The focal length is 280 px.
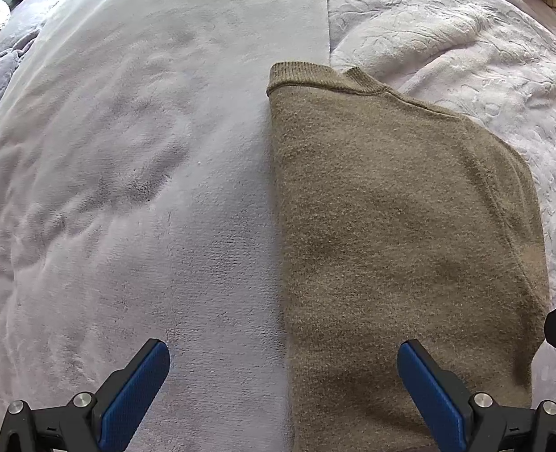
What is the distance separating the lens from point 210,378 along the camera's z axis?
17.0 cm

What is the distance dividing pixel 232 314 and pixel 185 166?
0.398 ft

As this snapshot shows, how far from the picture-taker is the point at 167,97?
0.224 m

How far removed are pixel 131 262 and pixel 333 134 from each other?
0.174 metres

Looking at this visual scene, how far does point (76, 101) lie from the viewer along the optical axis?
0.754 ft

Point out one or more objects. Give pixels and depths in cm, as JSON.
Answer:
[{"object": "bed", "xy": [124, 180], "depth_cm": 20.9}]

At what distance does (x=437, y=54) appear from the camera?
0.224m

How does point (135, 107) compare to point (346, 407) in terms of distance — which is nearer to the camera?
point (346, 407)

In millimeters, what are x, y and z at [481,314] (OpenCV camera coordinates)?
(137, 55, 141)

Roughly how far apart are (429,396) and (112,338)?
8.58 inches

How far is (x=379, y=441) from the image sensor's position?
0.125 m

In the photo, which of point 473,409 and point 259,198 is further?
point 259,198

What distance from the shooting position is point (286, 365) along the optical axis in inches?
6.75

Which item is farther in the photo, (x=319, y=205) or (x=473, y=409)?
(x=319, y=205)

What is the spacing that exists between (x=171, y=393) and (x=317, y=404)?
0.366 ft

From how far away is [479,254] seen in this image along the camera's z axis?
0.150 metres

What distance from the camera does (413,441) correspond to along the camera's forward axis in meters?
0.122

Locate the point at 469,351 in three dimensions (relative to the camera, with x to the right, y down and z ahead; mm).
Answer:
(130, 80, 138)
